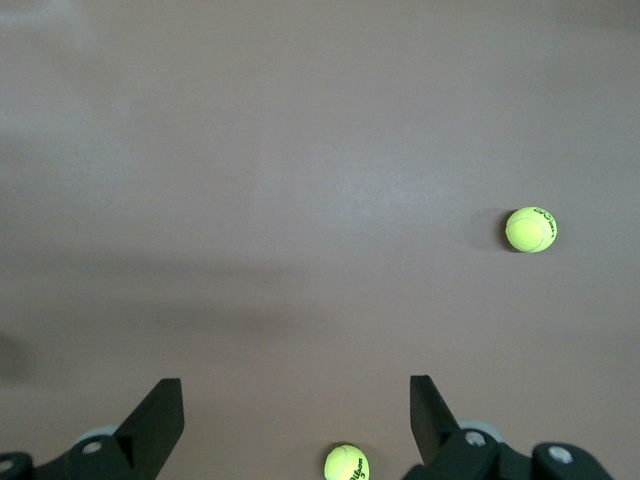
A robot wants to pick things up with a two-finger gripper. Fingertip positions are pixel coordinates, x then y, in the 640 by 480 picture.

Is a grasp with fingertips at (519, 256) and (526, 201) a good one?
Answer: Yes

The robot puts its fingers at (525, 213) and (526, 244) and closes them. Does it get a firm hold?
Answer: No

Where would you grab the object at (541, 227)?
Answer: [[524, 258], [530, 200]]

